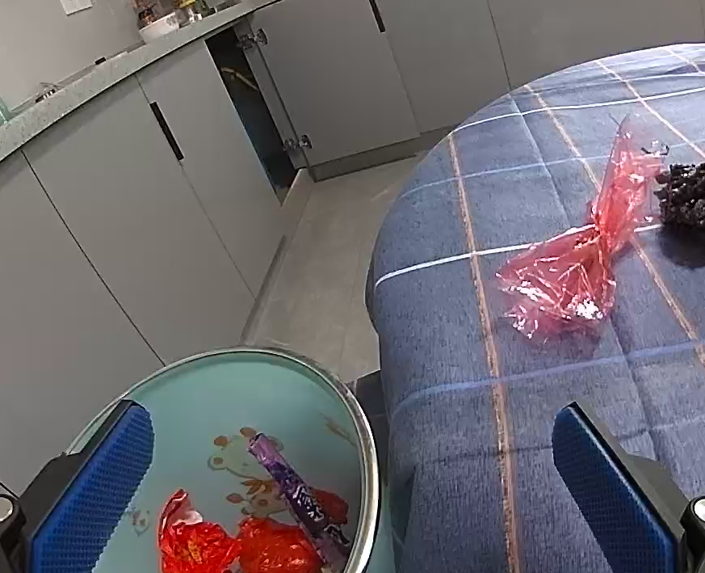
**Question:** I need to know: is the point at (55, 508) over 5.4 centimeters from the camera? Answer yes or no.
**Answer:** Yes.

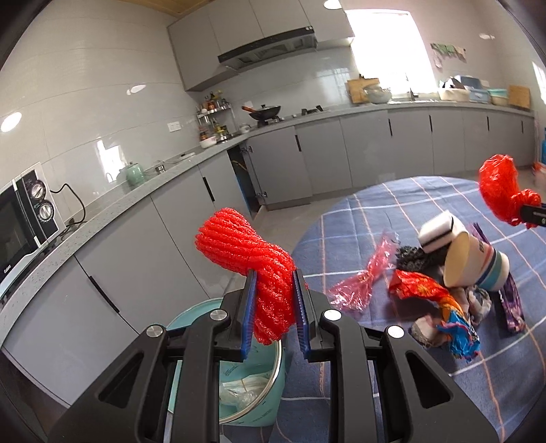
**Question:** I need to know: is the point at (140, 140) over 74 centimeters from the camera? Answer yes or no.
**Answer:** Yes.

